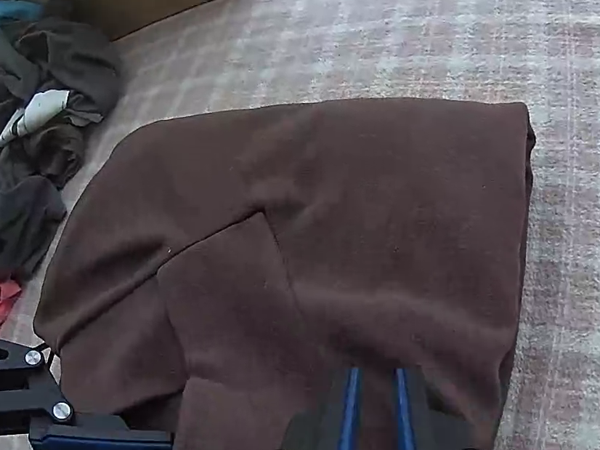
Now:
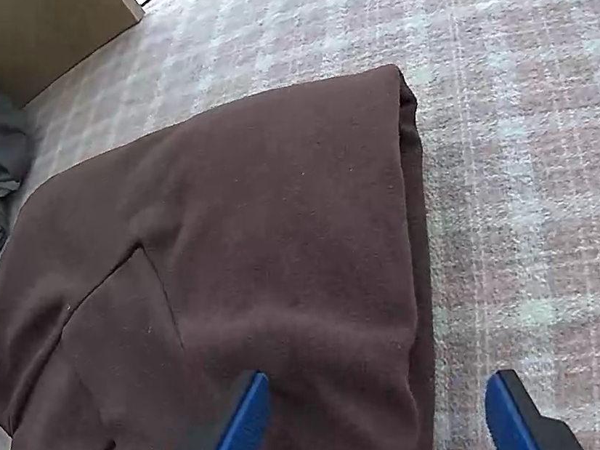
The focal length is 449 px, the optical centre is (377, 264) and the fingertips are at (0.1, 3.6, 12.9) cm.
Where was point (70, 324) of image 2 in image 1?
[168, 266]
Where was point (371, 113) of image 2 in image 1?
[502, 143]
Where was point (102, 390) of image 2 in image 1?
[195, 335]
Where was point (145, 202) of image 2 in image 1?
[270, 171]
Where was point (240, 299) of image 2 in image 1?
[364, 282]
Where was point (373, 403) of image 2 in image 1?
[475, 394]
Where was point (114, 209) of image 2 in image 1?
[233, 170]
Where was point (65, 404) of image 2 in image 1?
[147, 339]
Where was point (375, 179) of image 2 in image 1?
[501, 204]
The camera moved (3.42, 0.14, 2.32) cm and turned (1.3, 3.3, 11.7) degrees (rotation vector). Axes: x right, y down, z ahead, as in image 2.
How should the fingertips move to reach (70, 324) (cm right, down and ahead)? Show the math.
In image 1: (168, 266)
Lens distortion: too large to triangulate
Estimated depth ≈ 16.5 cm
Right of the camera ≈ -13.7 cm
Down from the camera ≈ 2.7 cm
Offset = (right, down, depth) − fingertips = (-13.7, 2.7, 16.5) − (0.1, 3.6, 12.9) = (-13.8, -0.9, 3.6) cm
Would closing now pinch that exact spot? no
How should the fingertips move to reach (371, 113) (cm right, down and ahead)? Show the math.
In image 1: (502, 143)
Lens distortion: too large to triangulate
Estimated depth ≈ 15.2 cm
Right of the camera ≈ -0.2 cm
Down from the camera ≈ -5.3 cm
Offset = (right, down, depth) − fingertips = (-0.2, -5.3, 15.2) − (0.1, 3.6, 12.9) = (-0.3, -8.9, 2.3) cm
Would closing now pinch that exact spot? no
